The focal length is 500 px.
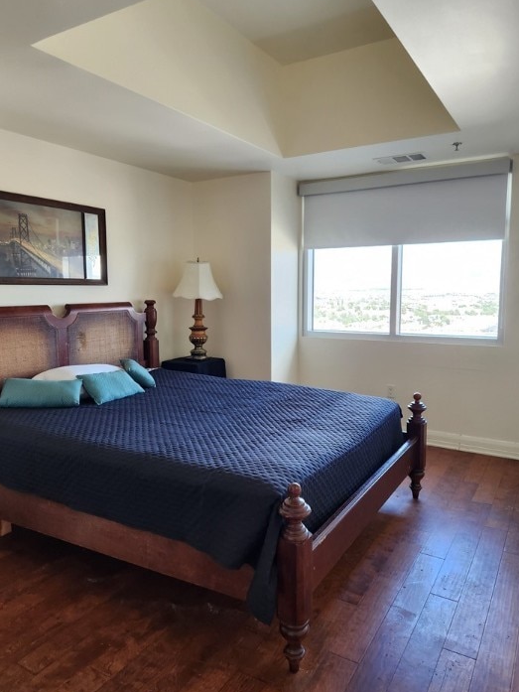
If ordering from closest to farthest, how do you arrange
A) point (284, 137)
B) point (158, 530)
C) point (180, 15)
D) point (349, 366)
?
point (158, 530), point (180, 15), point (284, 137), point (349, 366)

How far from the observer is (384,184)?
4.17m

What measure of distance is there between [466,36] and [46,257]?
2.76 m

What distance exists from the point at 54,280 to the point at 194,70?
1652 millimetres

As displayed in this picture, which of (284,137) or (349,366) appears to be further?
(349,366)

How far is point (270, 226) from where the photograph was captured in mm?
4260

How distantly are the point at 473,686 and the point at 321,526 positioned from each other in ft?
2.31

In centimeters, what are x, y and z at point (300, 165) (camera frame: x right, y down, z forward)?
(33, -146, 400)

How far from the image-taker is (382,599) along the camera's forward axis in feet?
7.04

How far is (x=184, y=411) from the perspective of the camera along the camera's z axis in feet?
9.26

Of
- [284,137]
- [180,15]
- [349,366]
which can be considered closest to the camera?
[180,15]

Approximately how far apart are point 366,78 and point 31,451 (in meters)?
3.16

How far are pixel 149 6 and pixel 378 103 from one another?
1.58m

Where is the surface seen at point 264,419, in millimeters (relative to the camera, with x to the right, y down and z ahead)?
(26, 393, 2667)

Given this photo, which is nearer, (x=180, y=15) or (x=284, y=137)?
(x=180, y=15)

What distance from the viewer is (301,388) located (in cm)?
340

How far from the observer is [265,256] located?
14.1ft

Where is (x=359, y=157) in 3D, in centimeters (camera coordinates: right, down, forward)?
(76, -143, 376)

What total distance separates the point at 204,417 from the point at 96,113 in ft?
6.00

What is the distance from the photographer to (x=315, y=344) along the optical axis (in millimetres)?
4698

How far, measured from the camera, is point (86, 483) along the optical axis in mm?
2153

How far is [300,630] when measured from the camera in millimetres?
1711

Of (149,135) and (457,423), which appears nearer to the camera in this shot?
(149,135)
